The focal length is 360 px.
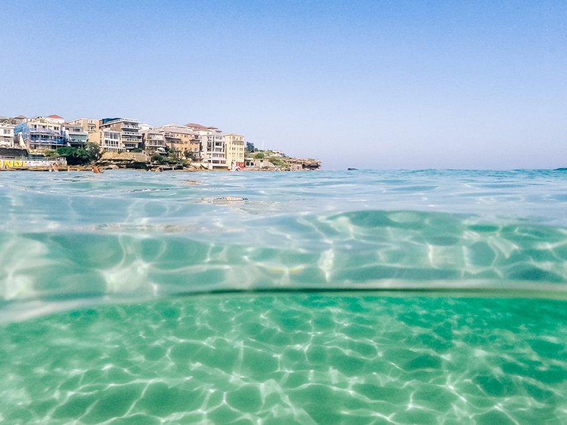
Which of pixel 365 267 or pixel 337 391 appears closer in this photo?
pixel 337 391

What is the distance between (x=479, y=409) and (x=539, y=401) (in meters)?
0.58

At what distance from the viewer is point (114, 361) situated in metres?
3.79

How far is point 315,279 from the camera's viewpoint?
261 inches

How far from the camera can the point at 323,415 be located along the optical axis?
9.68ft

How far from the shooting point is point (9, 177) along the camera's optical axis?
907 inches

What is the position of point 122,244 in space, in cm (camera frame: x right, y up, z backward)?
(-290, -57, -640)

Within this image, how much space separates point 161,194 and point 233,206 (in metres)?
3.22

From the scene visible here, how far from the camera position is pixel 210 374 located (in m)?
3.53

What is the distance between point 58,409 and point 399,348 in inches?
133

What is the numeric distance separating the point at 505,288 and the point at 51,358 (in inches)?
281

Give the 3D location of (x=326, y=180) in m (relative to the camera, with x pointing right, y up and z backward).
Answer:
(2.16, 1.59, -17.85)

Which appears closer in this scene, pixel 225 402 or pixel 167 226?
pixel 225 402

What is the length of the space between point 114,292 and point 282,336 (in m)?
3.29

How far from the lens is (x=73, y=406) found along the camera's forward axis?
10.00 feet

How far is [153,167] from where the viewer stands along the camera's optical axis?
67042 mm

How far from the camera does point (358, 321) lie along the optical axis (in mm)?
4915

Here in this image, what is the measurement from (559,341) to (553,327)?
1.87 feet

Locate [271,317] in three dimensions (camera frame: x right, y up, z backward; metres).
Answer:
(-0.17, -1.51, -5.09)

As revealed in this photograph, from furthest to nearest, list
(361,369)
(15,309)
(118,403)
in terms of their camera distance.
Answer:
(15,309) > (361,369) > (118,403)

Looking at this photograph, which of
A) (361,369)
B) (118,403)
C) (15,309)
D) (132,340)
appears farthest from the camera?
(15,309)

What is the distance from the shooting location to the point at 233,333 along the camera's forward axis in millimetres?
4479

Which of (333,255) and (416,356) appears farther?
(333,255)
